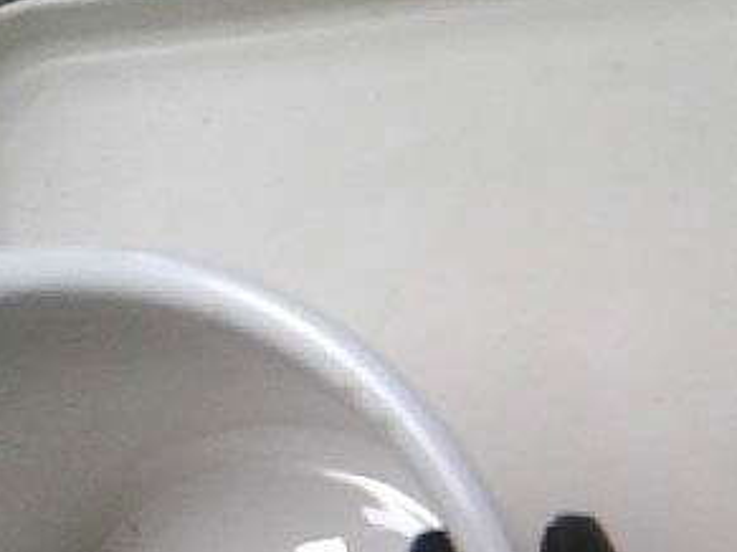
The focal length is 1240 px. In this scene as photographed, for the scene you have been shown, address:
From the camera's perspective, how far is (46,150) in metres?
0.277

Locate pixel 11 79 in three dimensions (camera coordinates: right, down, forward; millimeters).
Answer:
(-77, -43, 282)

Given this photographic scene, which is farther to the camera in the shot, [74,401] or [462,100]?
[462,100]

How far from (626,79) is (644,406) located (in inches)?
2.90

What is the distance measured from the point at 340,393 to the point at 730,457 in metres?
0.150

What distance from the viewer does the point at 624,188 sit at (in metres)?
0.264

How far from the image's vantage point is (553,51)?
0.902 ft

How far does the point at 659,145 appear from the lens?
0.266 metres

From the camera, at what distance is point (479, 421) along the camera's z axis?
251 millimetres

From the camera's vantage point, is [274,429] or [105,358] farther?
[274,429]

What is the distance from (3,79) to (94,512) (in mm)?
143

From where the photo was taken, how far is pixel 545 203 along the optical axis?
264 mm

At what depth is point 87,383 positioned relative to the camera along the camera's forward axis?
143mm

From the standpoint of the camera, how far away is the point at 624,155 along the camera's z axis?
0.266 metres

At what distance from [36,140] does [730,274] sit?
0.495 ft

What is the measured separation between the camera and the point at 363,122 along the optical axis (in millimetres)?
274

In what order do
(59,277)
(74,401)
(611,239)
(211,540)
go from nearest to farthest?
(59,277) < (74,401) < (211,540) < (611,239)

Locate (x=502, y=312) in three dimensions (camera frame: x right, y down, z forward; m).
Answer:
(0.028, 0.008, 0.258)

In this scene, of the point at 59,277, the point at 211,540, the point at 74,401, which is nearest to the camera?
the point at 59,277

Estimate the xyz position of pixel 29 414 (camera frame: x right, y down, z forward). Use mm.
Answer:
(-38, 15, 145)

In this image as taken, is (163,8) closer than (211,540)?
No

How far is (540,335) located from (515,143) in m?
0.044

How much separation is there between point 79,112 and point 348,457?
0.465 feet
